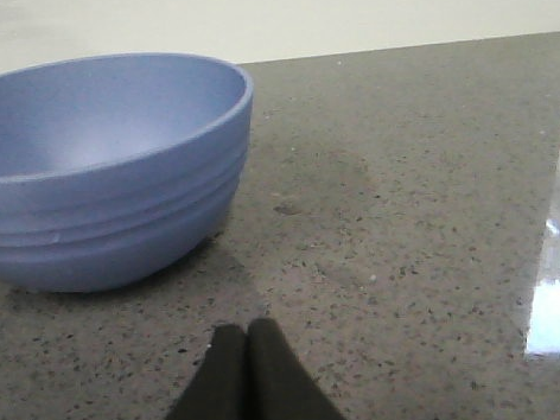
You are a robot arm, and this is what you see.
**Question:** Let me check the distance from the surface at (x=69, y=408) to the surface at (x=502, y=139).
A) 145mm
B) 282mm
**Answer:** B) 282mm

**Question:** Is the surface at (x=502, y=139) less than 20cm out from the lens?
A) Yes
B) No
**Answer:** B) No

